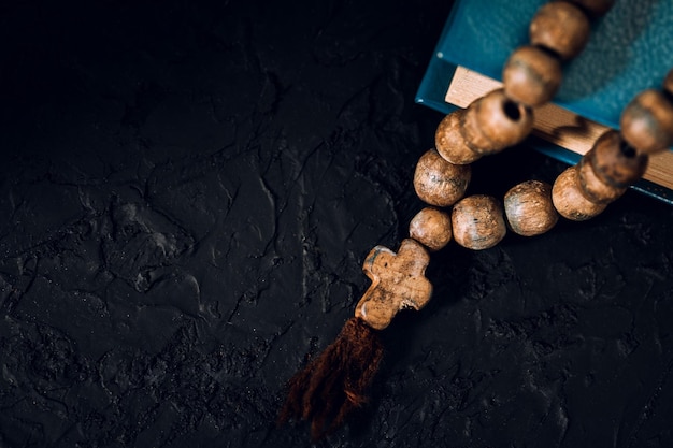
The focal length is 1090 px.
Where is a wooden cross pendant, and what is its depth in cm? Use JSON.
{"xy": [394, 283], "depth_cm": 31.9}
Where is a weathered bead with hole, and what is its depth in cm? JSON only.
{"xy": [496, 123], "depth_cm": 27.9}
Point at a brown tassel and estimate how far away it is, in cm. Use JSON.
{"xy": [334, 380], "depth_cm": 32.6}
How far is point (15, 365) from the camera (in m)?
0.330
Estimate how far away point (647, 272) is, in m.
0.340
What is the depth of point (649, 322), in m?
0.340
